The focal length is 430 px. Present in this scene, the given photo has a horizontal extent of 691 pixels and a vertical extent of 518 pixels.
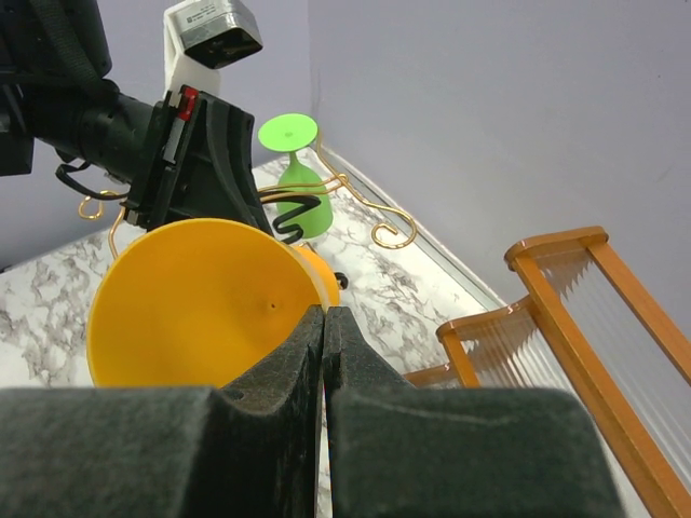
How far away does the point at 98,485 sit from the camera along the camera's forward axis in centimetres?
3.0

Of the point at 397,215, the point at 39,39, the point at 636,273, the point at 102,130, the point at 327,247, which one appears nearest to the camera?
the point at 39,39

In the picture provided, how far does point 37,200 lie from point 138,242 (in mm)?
727

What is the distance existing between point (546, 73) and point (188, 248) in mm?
501

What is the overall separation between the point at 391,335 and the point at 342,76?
50.1 cm

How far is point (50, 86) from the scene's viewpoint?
0.879 feet

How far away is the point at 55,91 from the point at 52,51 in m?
0.033

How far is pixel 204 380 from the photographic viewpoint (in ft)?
0.585

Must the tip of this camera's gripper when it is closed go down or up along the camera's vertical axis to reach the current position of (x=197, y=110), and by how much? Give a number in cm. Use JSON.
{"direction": "up", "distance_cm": 11.2}

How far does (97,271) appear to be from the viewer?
721mm

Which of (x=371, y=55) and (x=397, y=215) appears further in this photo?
(x=397, y=215)

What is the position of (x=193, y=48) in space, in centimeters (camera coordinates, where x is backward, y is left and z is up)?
(-26.0, 9.5, 13.1)

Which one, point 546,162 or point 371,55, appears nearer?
point 546,162

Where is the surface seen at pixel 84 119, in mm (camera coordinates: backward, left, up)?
(-275, 172, 93)

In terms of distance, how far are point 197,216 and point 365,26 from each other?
0.569m

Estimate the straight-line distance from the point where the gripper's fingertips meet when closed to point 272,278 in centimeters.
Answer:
5.0

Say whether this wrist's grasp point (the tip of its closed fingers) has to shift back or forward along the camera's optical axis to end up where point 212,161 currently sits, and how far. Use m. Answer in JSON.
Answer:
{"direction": "forward", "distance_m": 0.125}

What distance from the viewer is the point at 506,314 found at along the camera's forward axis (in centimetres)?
50.0

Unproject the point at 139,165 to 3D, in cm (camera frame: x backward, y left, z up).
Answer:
(-27.0, 13.3, 6.1)

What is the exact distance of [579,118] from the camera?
0.493 m

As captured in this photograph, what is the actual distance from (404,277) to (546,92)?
362 millimetres

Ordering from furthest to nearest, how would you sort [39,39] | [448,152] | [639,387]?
1. [448,152]
2. [639,387]
3. [39,39]

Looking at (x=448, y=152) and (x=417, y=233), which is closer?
(x=448, y=152)

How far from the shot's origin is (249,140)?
12.36 inches

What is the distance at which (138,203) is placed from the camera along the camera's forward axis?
0.889ft

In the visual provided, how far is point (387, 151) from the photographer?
32.08 inches

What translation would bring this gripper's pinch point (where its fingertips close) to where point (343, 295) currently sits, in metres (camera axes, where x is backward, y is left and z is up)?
(-0.568, -0.001, -0.039)
